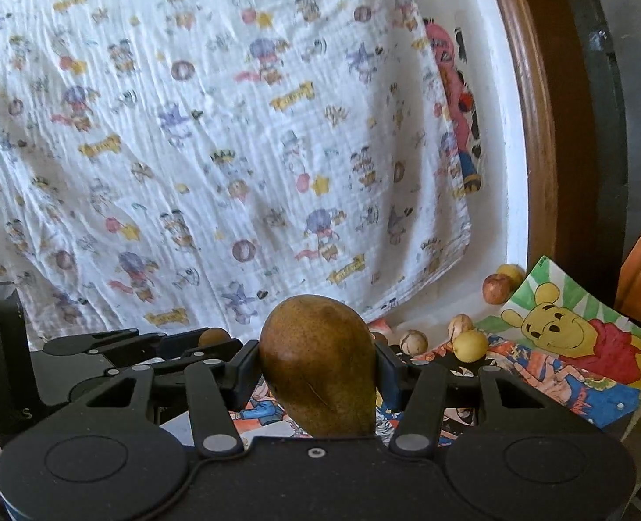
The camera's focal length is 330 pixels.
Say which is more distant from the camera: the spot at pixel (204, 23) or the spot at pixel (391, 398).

the spot at pixel (204, 23)

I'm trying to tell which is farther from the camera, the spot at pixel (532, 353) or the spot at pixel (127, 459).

the spot at pixel (532, 353)

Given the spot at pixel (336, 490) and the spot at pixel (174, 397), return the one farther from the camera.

the spot at pixel (174, 397)

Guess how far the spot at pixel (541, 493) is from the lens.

3.5 cm

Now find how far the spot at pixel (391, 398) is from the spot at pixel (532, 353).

48.4 cm

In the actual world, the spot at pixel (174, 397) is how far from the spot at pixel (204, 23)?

52.0 cm

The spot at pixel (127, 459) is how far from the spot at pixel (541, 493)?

7.3 cm

